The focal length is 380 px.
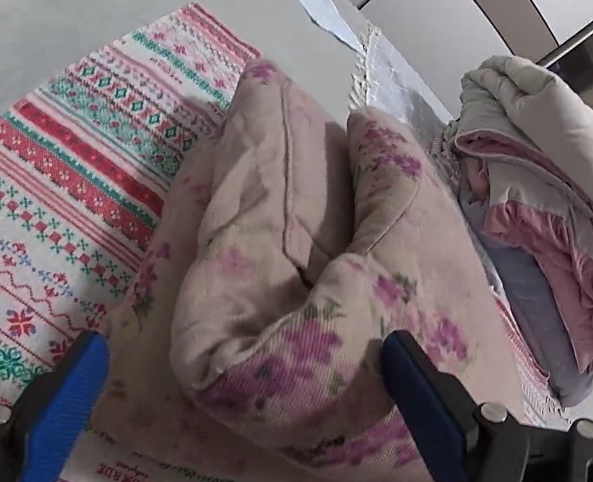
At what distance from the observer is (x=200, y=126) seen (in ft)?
1.086

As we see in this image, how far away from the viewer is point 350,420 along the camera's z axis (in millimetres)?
126

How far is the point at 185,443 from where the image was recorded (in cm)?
16.4

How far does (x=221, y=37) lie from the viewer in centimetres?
43.1

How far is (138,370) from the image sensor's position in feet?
0.536

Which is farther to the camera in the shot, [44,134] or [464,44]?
[464,44]

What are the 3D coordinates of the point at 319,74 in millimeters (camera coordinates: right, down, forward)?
(45, -275, 587)

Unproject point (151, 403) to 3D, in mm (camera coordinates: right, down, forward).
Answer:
(-68, 80, 161)

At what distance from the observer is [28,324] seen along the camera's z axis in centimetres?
15.9

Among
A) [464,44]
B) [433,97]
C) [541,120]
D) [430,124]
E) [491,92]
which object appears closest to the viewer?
[541,120]

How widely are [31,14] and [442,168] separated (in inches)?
31.92

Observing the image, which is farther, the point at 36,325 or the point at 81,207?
the point at 81,207

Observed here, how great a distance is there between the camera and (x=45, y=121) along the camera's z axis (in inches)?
8.48

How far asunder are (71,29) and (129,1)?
0.365 ft

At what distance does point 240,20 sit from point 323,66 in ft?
0.609

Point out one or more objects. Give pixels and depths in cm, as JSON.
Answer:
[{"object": "white paper", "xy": [323, 8], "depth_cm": 87.2}]

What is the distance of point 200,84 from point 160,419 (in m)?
0.318

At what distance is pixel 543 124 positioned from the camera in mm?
587
